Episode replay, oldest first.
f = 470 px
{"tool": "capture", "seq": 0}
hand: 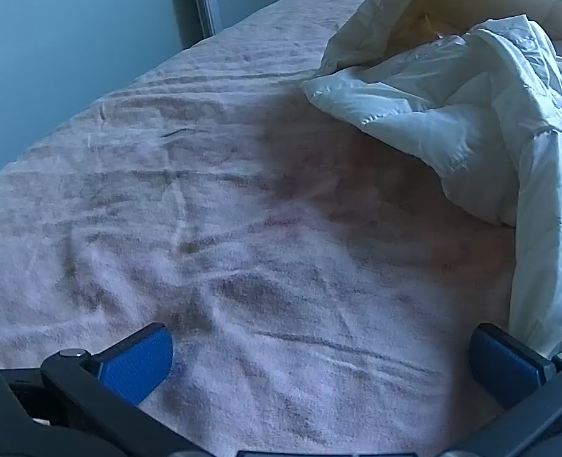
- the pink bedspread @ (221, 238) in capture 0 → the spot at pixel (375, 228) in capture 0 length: 0.066 metres
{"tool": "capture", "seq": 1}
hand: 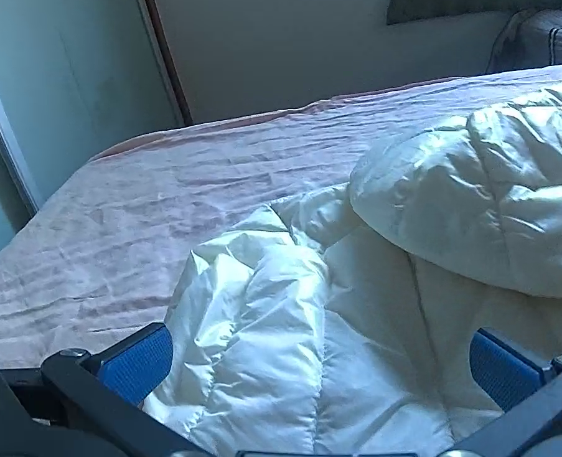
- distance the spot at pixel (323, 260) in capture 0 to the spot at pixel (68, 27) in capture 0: 0.667 metres
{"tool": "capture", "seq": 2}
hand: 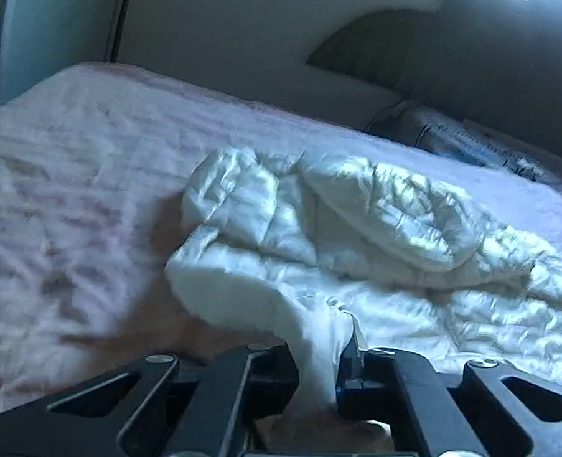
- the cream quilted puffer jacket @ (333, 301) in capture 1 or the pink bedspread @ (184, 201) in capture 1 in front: the cream quilted puffer jacket
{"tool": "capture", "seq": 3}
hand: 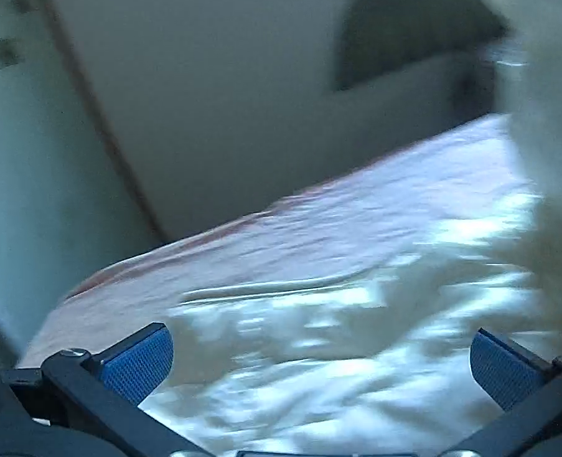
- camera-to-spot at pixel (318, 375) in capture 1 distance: 0.184 metres
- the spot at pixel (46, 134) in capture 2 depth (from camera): 0.544 metres
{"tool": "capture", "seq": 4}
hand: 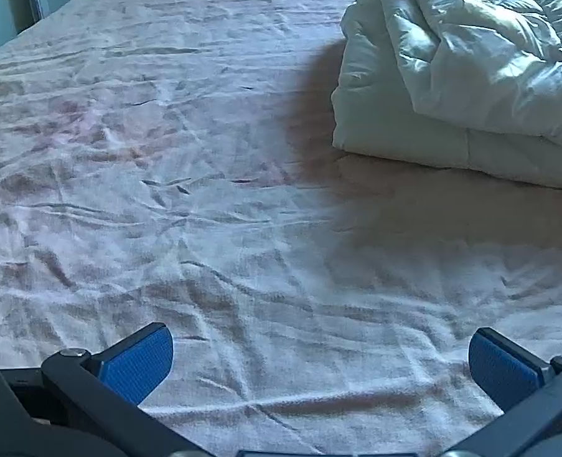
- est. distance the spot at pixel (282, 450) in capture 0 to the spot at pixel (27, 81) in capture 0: 0.675 metres
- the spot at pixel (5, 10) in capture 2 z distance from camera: 0.808 metres
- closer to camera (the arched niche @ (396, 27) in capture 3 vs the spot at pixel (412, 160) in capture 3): the spot at pixel (412, 160) in capture 3
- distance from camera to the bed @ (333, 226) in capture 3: 0.485 metres
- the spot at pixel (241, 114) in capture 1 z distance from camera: 1.552 metres
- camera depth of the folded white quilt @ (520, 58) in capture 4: 0.210 metres
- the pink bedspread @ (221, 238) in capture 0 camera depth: 0.199 metres
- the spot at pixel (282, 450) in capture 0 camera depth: 0.119 metres
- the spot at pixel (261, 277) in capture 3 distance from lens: 0.453 metres
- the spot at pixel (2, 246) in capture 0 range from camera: 0.220 metres
